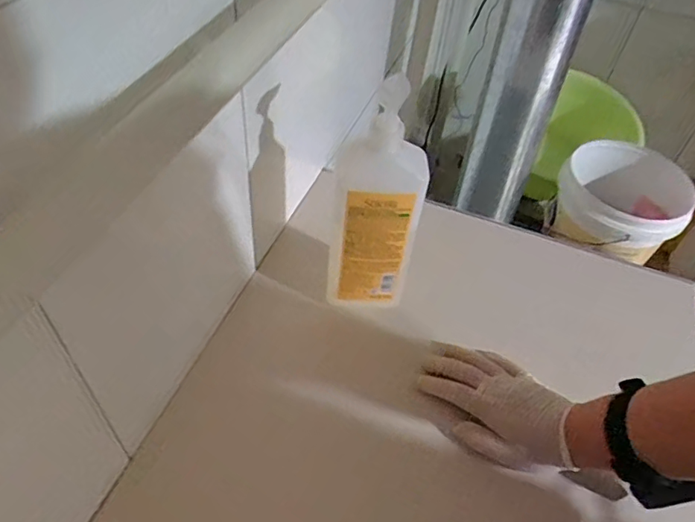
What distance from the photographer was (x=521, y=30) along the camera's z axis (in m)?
0.74

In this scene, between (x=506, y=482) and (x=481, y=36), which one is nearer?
(x=506, y=482)

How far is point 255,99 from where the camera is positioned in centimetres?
49.7

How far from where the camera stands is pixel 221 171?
1.594 feet

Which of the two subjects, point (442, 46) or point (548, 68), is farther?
point (442, 46)

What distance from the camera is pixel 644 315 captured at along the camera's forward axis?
2.599 feet

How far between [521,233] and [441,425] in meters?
0.32

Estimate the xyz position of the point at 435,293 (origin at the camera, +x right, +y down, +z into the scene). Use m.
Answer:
(0.139, 0.051, 0.865)

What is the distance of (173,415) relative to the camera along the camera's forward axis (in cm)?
56.5

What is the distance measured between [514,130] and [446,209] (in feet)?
0.68

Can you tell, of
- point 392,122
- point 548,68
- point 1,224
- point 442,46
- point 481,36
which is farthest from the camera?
point 442,46

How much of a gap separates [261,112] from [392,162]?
14.0cm

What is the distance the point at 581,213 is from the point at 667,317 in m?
0.21

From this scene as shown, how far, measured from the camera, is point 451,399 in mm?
547

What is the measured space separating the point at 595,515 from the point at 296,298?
1.193 feet

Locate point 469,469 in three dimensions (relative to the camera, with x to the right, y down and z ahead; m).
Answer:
(0.117, 0.200, 0.526)

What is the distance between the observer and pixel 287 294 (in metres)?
0.62

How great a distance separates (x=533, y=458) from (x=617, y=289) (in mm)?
357

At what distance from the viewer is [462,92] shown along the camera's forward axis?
4.640ft

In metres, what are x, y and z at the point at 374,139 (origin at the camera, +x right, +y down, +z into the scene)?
(0.023, -0.102, 0.462)

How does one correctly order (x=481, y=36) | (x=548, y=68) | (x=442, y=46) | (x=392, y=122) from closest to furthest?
(x=392, y=122) → (x=548, y=68) → (x=481, y=36) → (x=442, y=46)

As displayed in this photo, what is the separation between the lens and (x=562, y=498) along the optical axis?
49.7 cm

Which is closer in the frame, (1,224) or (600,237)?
(1,224)
